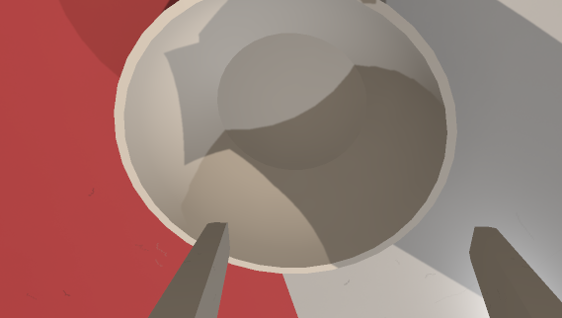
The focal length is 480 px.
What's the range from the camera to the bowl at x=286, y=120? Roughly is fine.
18 cm.
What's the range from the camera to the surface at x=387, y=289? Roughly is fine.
23 cm.
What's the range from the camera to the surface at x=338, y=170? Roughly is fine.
19 cm.
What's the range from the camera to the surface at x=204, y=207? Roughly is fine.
18 cm.
